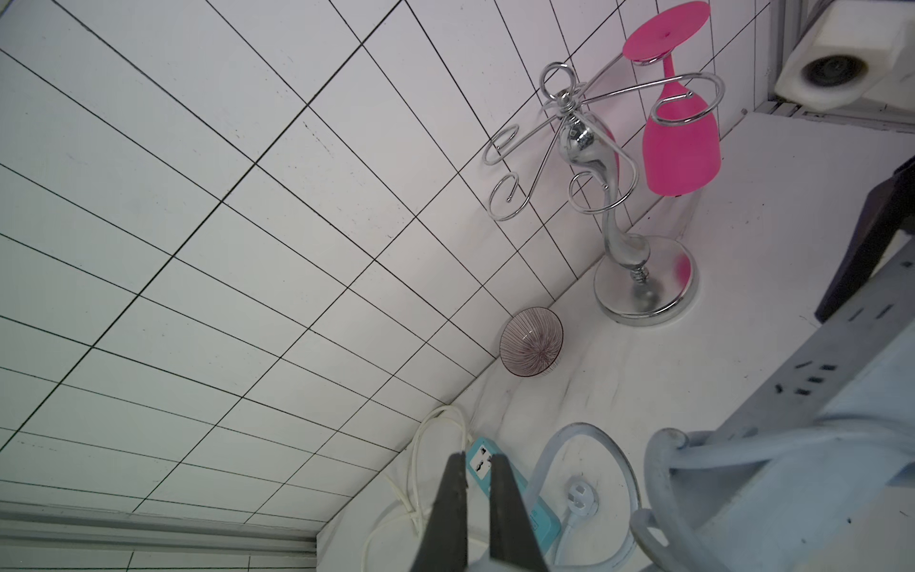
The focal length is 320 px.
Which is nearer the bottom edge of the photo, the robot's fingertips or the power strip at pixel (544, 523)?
the power strip at pixel (544, 523)
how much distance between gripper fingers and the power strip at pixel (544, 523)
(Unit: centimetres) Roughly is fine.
37 cm
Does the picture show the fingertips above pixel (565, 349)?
no
